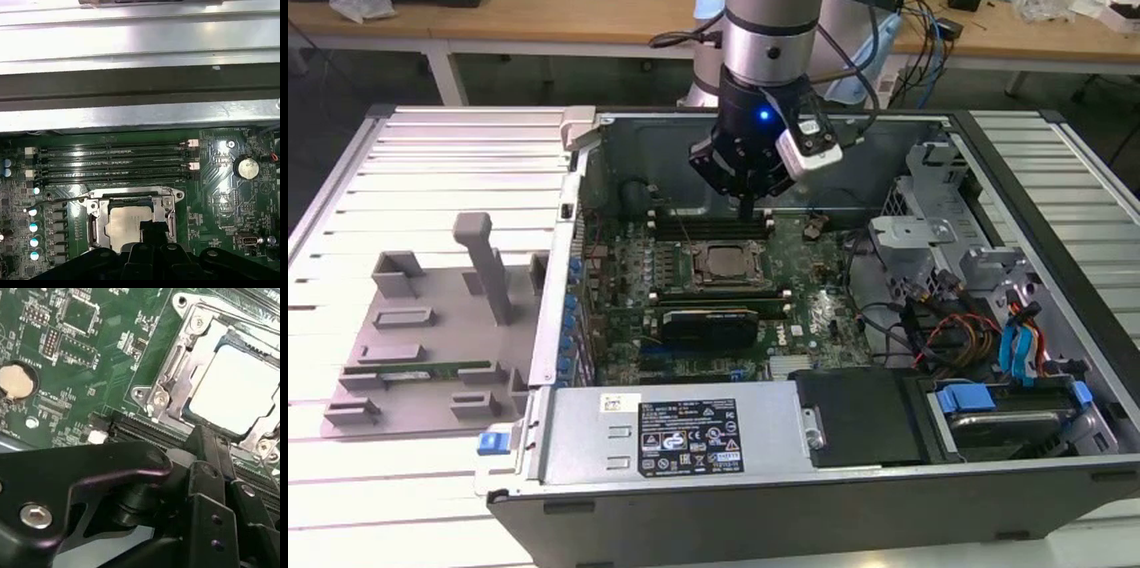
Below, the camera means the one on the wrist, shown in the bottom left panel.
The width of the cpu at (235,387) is 44 mm.
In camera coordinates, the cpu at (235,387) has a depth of 201 mm.
